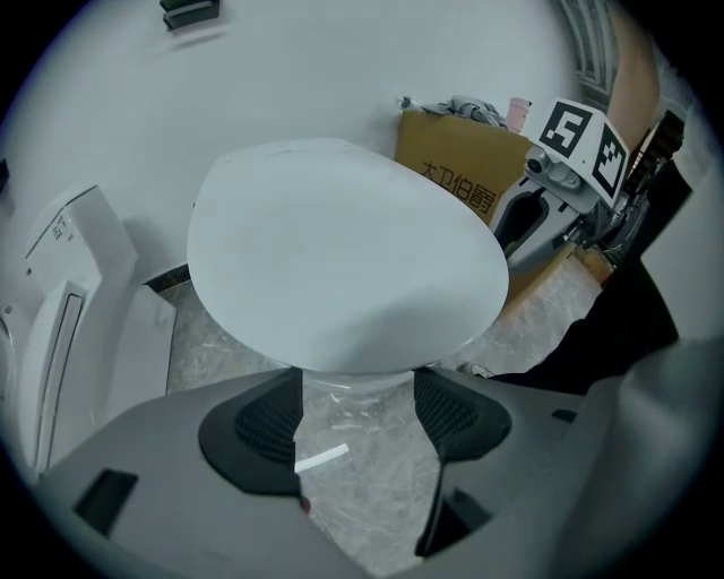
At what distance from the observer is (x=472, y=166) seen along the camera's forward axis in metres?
0.432

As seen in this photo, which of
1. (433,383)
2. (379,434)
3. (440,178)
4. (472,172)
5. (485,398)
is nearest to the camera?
(485,398)

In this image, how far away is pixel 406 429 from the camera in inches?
15.91

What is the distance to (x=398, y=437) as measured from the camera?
388mm

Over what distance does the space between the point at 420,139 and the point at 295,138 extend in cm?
49.8

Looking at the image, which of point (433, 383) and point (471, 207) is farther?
point (471, 207)

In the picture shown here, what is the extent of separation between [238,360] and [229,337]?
3.93 inches

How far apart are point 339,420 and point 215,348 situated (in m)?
0.494

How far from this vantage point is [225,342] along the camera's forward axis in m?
0.503

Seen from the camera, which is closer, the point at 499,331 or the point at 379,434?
the point at 379,434

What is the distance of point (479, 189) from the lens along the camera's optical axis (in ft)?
1.469

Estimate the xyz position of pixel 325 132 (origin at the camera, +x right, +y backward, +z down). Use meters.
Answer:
(-0.144, -0.533, -0.614)

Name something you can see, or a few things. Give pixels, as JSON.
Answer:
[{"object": "white oval plastic toilet lid", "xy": [338, 259]}]

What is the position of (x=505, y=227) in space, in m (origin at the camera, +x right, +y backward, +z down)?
(0.180, -0.170, -0.074)

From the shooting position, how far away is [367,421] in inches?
16.34

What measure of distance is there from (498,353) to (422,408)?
71.4 cm

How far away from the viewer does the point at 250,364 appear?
47.4 centimetres

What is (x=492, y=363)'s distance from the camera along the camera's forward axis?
20.22 inches
